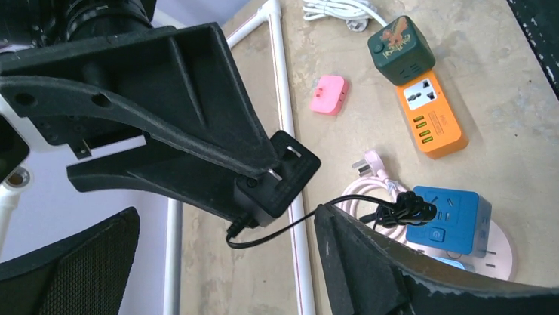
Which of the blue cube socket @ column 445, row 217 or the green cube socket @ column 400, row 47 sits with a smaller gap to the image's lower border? The blue cube socket.
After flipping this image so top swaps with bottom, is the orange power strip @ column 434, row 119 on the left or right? Right.
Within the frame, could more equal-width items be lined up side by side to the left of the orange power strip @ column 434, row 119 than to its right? Yes.
